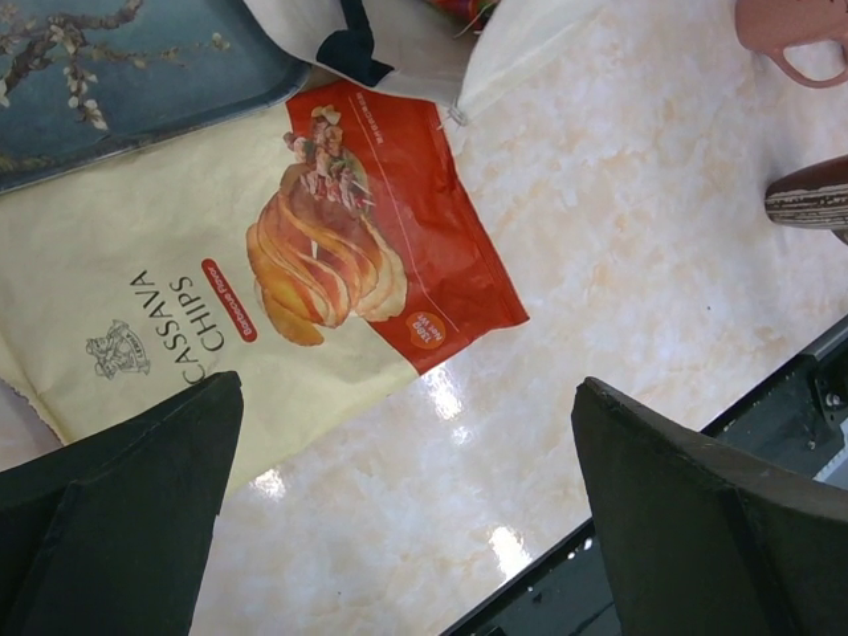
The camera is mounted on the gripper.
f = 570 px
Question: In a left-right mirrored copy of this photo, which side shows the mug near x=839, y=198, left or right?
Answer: left

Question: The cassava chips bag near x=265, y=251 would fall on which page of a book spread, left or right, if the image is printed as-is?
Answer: left

